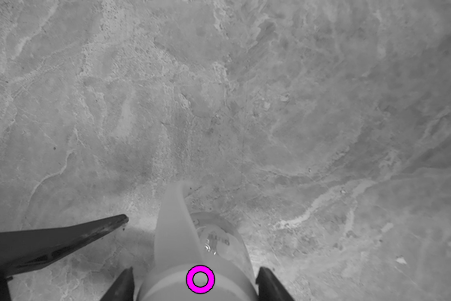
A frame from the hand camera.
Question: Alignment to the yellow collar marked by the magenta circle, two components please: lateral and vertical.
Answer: That's 0.1 cm left and 2.2 cm up.

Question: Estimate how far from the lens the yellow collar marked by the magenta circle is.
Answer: About 7.2 cm.

